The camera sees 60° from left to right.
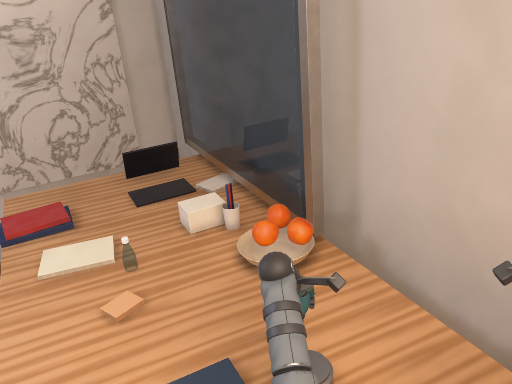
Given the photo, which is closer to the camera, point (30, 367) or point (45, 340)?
point (30, 367)

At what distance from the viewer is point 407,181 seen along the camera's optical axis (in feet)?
4.23

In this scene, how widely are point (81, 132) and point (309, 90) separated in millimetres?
2233

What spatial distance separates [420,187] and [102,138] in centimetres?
249.8

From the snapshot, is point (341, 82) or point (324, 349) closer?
point (324, 349)

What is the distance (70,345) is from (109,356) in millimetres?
130

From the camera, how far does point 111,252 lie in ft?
5.19

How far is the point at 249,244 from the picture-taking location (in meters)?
1.56

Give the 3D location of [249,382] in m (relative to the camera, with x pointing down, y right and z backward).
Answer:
(0.438, -0.015, -1.025)

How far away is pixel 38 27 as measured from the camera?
2772 millimetres

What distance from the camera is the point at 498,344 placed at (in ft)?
3.74

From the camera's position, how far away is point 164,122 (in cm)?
336.5

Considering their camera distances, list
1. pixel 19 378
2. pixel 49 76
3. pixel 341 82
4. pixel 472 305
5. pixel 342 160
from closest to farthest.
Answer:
pixel 19 378 < pixel 472 305 < pixel 341 82 < pixel 342 160 < pixel 49 76

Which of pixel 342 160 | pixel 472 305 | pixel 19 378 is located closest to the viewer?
pixel 19 378

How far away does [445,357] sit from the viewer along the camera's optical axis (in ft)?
3.43

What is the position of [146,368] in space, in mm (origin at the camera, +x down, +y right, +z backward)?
(432, -268, -1090)

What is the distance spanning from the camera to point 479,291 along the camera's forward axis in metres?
1.15

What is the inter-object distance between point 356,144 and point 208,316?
0.71 m

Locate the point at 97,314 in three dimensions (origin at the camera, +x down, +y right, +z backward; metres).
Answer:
(0.357, -0.462, -1.298)

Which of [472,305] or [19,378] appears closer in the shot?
[19,378]

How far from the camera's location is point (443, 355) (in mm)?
1052

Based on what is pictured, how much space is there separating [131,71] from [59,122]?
602 millimetres

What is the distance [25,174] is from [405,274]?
2623 mm
